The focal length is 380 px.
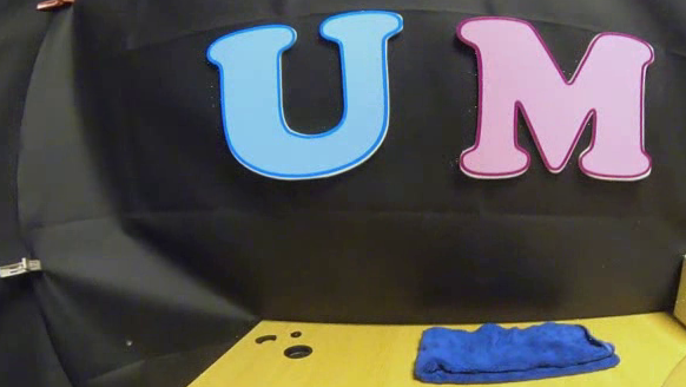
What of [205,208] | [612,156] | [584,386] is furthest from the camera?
[205,208]

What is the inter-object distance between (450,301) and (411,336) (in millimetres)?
115

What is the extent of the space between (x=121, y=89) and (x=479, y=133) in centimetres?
71.9

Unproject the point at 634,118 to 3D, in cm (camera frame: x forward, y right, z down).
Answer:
(48.3, 46.9, -17.0)

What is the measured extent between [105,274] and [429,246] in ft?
2.226

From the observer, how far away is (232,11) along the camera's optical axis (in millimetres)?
622

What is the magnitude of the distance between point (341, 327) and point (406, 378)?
0.828 feet

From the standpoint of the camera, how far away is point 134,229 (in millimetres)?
733

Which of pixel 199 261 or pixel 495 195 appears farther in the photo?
pixel 199 261

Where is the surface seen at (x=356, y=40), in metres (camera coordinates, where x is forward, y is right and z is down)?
(0.578, 0.012, -0.287)

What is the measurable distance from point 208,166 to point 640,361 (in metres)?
0.860

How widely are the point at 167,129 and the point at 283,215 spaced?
308 mm

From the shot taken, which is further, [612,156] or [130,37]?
[130,37]

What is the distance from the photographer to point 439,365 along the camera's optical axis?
1.664 feet

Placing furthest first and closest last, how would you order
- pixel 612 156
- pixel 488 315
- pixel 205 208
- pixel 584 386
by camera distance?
pixel 205 208, pixel 488 315, pixel 612 156, pixel 584 386

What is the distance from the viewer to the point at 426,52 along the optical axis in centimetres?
56.1

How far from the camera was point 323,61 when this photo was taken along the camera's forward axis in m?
0.599

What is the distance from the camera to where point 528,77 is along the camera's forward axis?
1.702 ft

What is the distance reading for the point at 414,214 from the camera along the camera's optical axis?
24.51 inches

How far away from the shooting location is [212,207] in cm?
70.0

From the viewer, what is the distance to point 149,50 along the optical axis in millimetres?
671

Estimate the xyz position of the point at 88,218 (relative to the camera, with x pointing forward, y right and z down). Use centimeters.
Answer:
(68.9, -55.7, 3.0)

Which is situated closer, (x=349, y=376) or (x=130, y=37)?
(x=349, y=376)
